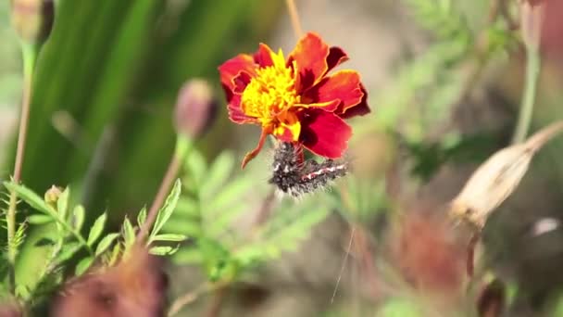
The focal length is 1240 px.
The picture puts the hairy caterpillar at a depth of 34.1cm.
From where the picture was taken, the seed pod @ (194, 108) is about 36.1cm away.
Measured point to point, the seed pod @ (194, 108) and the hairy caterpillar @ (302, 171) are 4.1cm apart.
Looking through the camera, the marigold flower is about 34.2cm away.
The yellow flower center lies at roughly 33.9cm from the camera.
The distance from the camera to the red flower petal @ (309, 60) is 34.6cm.
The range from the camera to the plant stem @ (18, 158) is 33.3cm.
